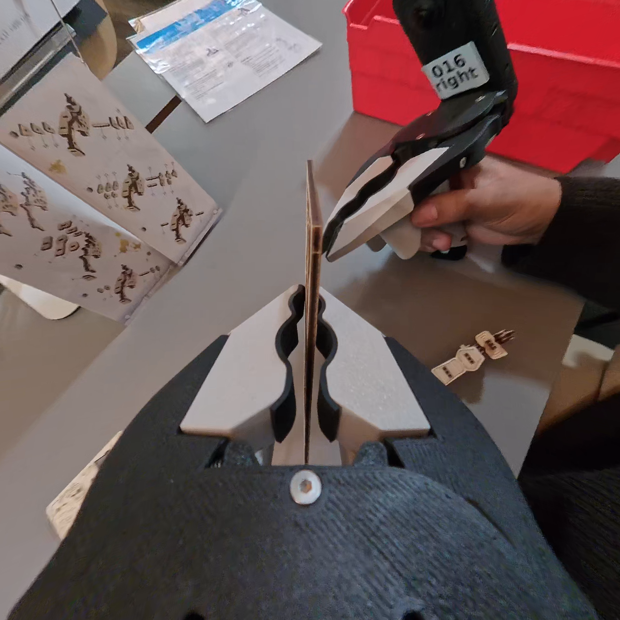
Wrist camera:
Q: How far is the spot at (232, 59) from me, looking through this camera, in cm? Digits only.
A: 42.3
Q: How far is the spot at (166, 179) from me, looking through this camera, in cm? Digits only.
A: 27.3
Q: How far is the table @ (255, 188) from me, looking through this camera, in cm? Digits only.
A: 33.8
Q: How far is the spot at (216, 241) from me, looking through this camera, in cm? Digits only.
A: 32.0
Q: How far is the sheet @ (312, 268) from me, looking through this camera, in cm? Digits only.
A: 8.3
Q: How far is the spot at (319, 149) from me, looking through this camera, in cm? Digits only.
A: 34.5
